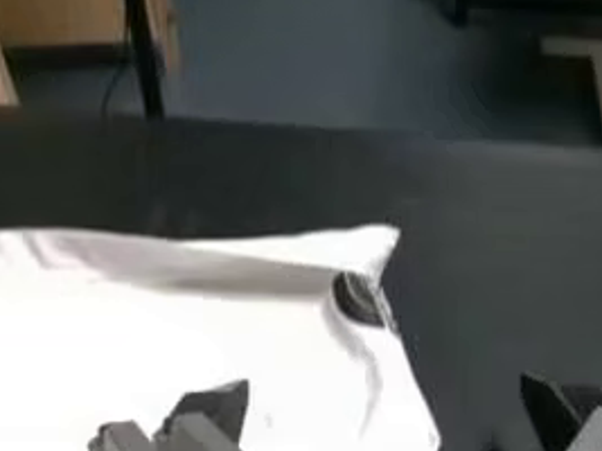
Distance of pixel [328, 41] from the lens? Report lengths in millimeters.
2099 millimeters
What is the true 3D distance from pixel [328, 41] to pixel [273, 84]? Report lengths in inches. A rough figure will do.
10 inches
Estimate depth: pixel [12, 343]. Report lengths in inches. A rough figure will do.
10 inches
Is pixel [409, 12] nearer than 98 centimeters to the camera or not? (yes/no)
no
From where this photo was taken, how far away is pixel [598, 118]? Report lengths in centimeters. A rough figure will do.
176 centimeters
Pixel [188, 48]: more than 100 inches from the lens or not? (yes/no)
no
